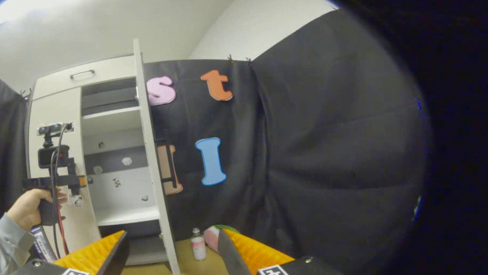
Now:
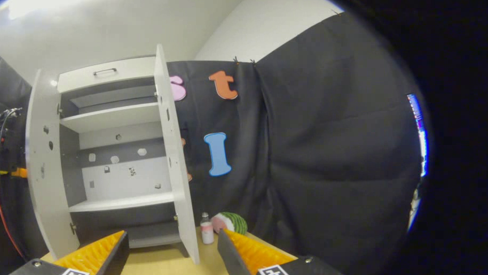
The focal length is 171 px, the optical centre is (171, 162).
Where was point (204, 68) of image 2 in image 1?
[196, 68]
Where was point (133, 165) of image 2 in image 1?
[118, 176]
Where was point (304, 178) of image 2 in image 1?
[305, 186]
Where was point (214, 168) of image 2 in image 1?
[208, 177]
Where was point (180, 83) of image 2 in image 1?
[169, 84]
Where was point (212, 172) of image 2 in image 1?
[205, 181]
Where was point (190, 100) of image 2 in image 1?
[180, 103]
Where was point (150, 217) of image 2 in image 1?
[140, 230]
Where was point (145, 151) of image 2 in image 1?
[130, 160]
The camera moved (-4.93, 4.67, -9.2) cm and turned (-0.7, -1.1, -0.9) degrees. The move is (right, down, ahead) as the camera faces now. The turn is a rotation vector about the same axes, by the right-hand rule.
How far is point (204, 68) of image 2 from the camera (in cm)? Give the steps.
In image 1: (196, 68)
Lens distortion: too large to triangulate
Depth by eye: about 113.6 cm
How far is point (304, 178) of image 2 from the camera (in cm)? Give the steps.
In image 1: (305, 186)
Lens distortion: too large to triangulate
Depth by eye: about 83.9 cm
